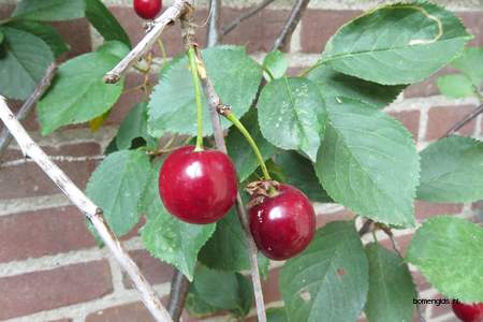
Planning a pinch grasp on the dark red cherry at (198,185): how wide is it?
20 millimetres
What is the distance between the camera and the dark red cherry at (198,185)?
173 millimetres
